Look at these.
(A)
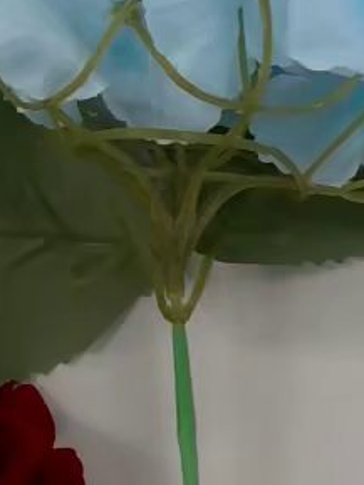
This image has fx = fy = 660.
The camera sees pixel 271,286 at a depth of 17.7 cm.
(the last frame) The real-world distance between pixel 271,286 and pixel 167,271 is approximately 2.9 cm.
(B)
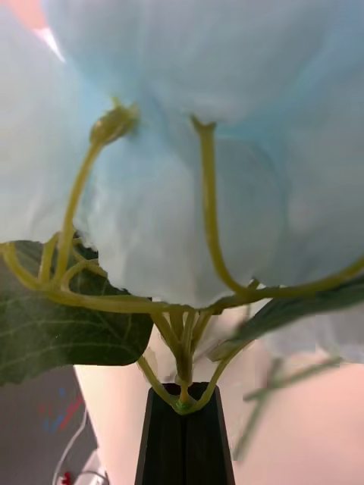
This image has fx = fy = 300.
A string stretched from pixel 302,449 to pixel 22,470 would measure 204.2 cm.
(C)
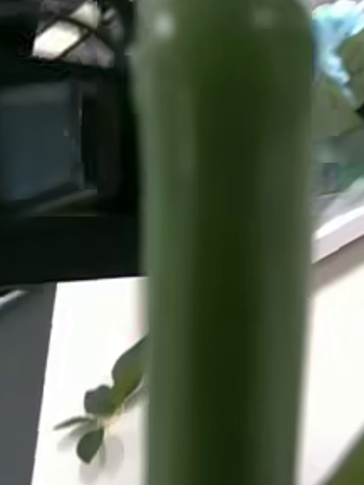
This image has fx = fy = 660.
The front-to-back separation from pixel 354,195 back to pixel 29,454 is 127.1 cm.
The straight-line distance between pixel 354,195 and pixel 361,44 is 15.2 cm.
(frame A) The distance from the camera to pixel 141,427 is 18.4 cm.
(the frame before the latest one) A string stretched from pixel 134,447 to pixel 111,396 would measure 9.8 cm.
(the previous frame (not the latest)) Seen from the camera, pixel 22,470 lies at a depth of 168.8 cm.
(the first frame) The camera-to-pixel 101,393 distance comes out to 18.6 cm.
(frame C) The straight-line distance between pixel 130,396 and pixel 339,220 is 25.7 cm.
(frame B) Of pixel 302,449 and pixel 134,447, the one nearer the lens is pixel 302,449.
